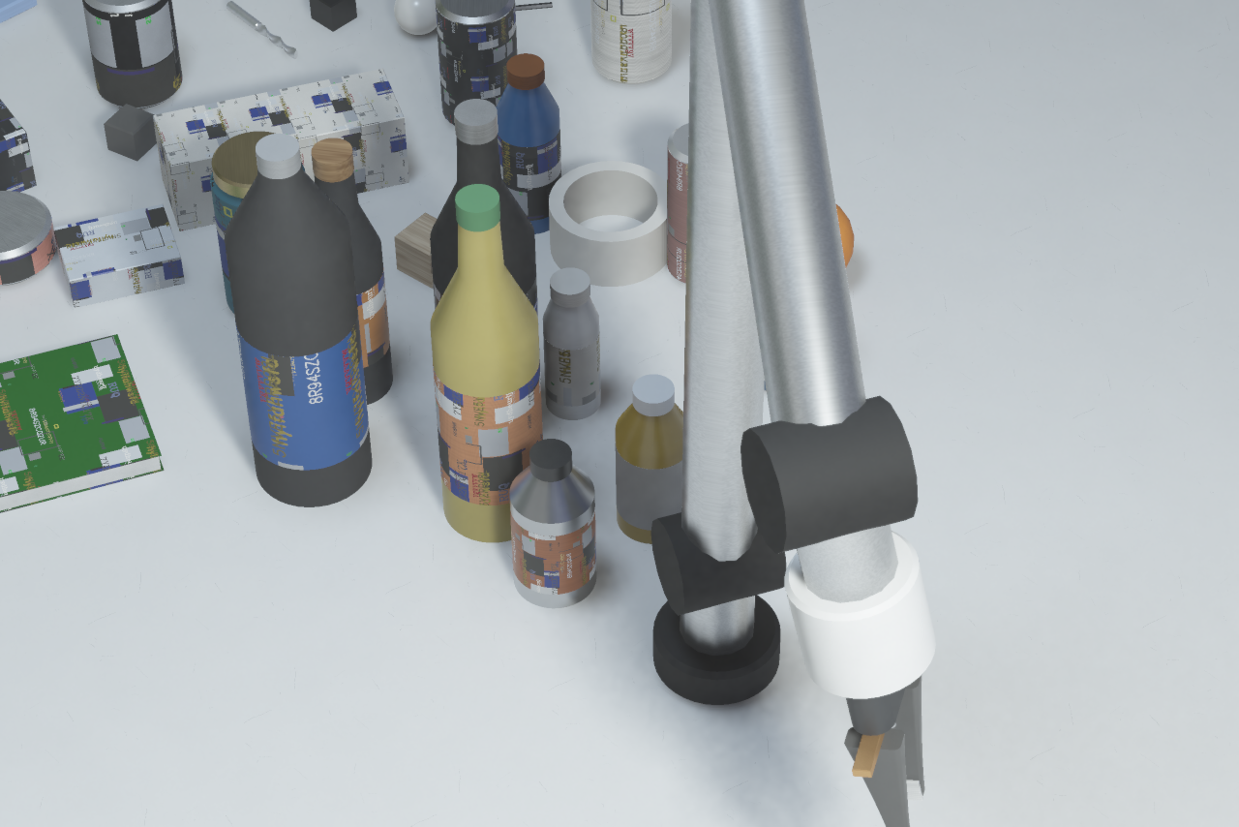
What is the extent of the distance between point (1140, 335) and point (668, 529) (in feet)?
1.73

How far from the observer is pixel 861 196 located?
2490mm

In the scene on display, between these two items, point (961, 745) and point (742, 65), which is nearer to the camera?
point (742, 65)

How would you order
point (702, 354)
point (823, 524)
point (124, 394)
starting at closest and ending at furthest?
point (823, 524) < point (702, 354) < point (124, 394)

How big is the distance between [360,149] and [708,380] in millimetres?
655

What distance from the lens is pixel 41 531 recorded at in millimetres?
2228

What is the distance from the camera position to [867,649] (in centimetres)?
162.6

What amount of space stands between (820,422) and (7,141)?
43.32 inches

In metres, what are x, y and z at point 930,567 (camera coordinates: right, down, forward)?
(0.227, 0.113, 2.194)

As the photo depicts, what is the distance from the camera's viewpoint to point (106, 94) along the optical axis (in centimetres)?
257.4

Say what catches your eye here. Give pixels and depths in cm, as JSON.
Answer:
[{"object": "box", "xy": [294, 113], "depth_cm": 246.1}, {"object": "can", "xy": [474, 49], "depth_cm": 248.5}]

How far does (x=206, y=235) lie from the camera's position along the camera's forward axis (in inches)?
96.92

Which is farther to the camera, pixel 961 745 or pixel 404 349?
pixel 404 349

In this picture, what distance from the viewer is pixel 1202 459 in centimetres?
227.0

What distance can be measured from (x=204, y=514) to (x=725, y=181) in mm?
628

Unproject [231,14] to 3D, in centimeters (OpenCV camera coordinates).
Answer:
(-34.5, -35.5, 267.4)

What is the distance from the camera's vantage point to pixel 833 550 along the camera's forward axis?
159.5 cm

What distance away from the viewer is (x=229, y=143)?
2.31m
